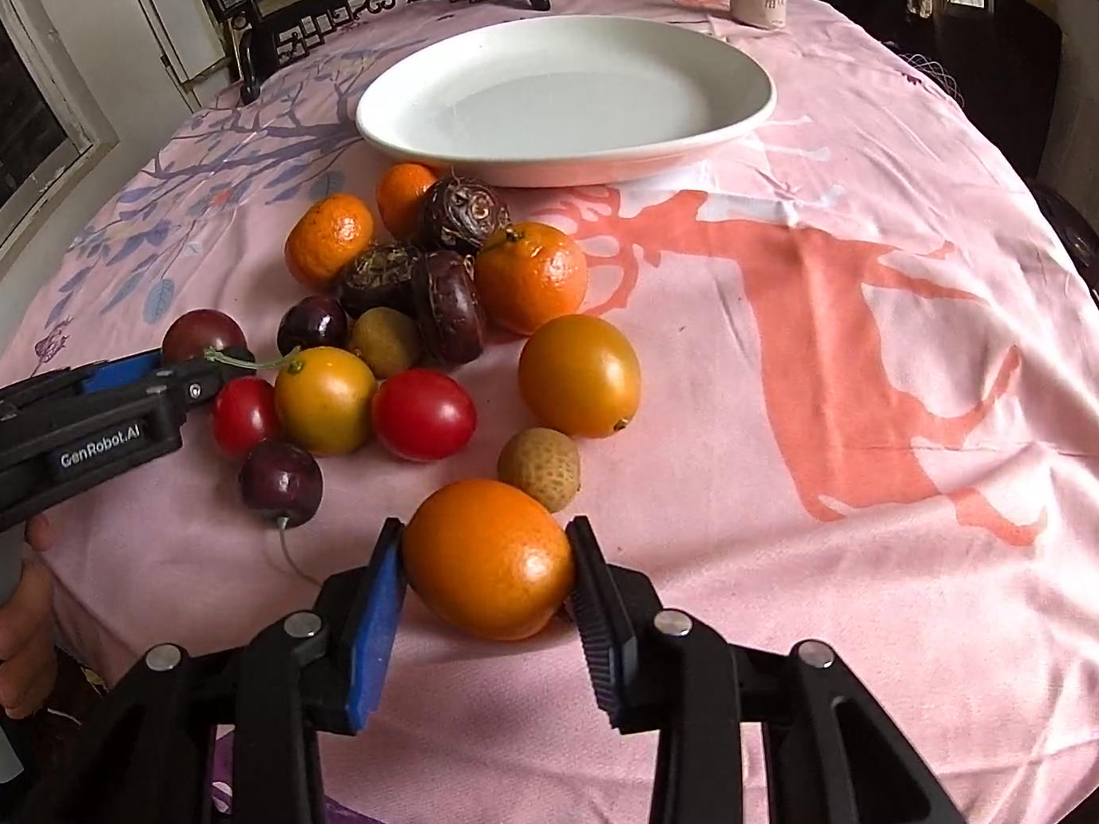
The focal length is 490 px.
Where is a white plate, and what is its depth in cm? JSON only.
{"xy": [552, 100], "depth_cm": 26.9}
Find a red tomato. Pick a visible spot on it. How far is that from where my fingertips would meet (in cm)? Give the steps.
Where the fingertips would meet: pixel (494, 542), depth: about 12.9 cm
Red tomato: pixel (423, 413), depth: about 14.5 cm
Forward = object depth - fingertip depth = 14.5 - 12.9 = 1.6 cm
Right of the fingertips: about -2.1 cm
Down from the fingertips: about -3.5 cm
Total distance = sqrt(forward^2 + right^2 + down^2) = sqrt(1.6^2 + (-2.1)^2 + (-3.5)^2) = 4.4 cm
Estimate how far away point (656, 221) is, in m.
0.201
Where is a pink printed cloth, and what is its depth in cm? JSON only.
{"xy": [876, 449], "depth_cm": 12.7}
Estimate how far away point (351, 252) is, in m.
0.198
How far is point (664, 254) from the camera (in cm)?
18.9
